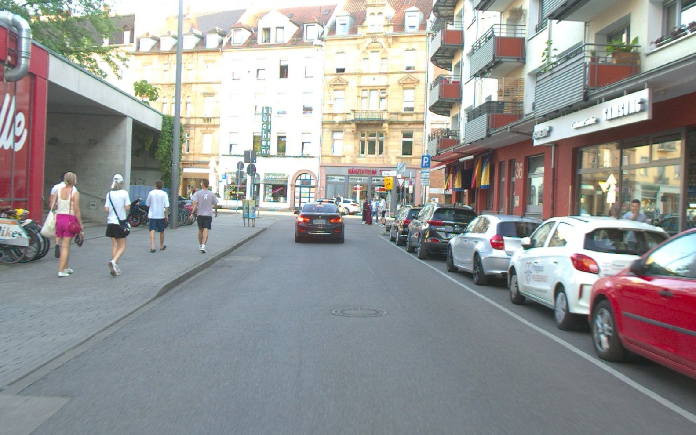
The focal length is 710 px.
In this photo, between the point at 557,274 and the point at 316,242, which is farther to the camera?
the point at 316,242

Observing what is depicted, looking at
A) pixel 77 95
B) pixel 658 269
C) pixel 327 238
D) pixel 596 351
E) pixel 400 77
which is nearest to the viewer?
pixel 658 269

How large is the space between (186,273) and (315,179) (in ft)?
189

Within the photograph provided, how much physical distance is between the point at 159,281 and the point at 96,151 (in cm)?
1690

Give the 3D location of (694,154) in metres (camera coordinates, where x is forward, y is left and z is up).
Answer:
(16.66, -8.07, 1.41)

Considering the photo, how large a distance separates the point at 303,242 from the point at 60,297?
572 inches

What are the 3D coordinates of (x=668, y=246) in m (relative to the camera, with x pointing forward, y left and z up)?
(6.91, -3.09, -0.26)

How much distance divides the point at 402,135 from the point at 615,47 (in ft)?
167

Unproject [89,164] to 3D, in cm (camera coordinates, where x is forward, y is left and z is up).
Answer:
(2784, 1021, 199)

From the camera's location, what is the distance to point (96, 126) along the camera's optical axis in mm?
27765

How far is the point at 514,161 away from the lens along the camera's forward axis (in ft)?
96.5

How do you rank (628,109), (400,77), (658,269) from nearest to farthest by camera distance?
1. (658,269)
2. (628,109)
3. (400,77)

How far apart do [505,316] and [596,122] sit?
8.52m

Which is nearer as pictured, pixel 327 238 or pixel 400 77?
pixel 327 238

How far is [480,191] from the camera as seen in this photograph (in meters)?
34.5

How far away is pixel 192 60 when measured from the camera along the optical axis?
76.6 m

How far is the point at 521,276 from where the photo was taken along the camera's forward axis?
11642 millimetres

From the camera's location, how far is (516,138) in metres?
26.7

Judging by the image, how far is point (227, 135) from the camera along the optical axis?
7503cm

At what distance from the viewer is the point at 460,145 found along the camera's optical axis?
1295 inches

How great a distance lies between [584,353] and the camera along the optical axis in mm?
7897

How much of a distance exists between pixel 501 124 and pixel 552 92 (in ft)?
25.2

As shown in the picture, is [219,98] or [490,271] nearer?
[490,271]
